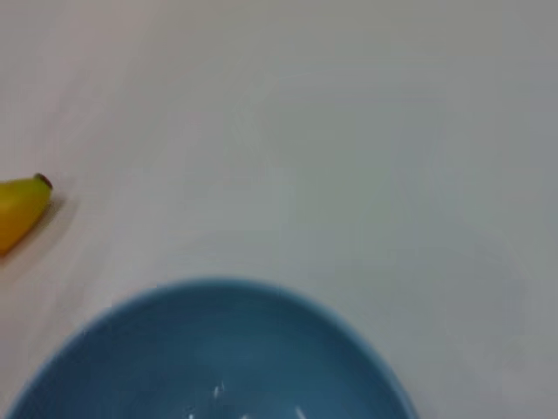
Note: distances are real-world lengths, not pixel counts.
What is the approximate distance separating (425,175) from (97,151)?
20.7 cm

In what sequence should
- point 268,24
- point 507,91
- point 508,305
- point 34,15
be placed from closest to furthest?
point 508,305
point 507,91
point 268,24
point 34,15

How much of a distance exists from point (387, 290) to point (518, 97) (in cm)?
12.4

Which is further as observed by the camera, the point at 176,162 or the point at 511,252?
the point at 176,162

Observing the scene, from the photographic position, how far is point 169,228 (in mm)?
294

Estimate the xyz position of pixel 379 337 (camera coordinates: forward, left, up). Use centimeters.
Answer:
(23.3, -4.2, -5.6)

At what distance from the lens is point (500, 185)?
252mm

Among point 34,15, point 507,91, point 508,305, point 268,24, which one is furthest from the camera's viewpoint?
point 34,15

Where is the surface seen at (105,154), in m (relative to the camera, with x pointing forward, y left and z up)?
(0.339, 0.114, 0.036)

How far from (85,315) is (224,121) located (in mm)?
136

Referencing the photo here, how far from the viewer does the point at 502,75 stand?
28.3 cm

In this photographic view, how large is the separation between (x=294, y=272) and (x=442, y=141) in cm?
10.2

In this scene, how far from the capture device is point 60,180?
34.0 centimetres

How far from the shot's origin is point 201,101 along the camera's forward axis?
0.337 m

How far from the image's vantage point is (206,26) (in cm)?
37.2

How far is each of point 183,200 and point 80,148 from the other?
3.77 inches

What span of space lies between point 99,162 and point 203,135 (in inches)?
2.80

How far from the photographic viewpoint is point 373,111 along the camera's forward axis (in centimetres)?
29.4

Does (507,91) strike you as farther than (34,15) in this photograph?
No

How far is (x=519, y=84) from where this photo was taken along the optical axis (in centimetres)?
27.8

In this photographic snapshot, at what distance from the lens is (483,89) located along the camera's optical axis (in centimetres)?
28.2

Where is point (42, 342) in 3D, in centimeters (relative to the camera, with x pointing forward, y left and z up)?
(28.4, 12.9, -7.0)

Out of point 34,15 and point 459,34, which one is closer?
point 459,34
